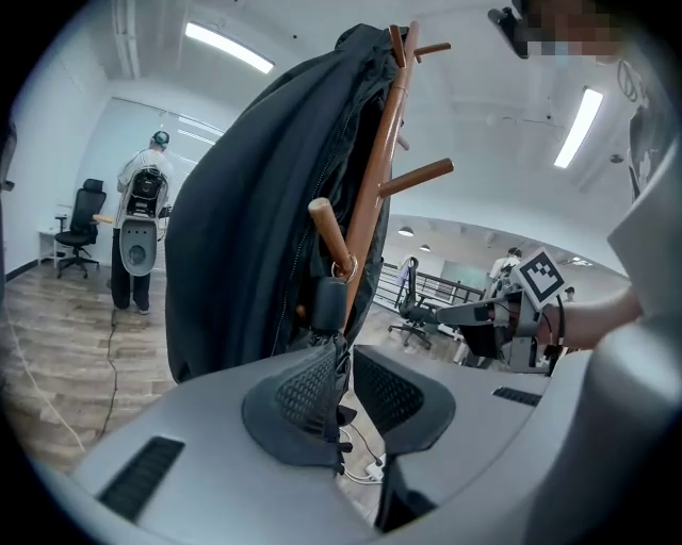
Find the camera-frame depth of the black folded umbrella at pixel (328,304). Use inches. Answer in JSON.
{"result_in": 5.8}
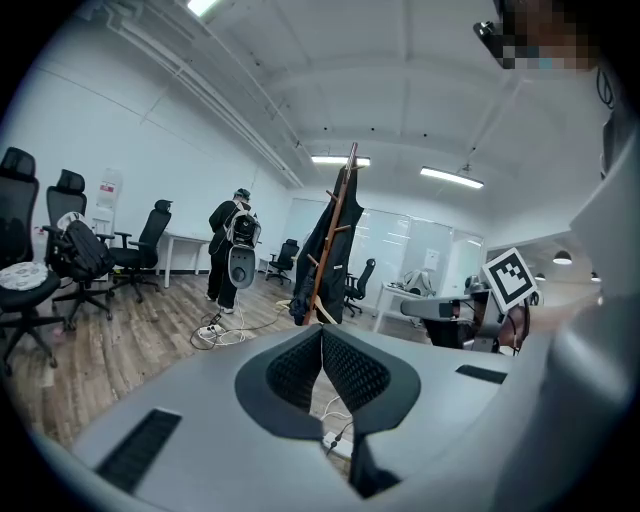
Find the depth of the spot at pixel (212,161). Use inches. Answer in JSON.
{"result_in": 85.5}
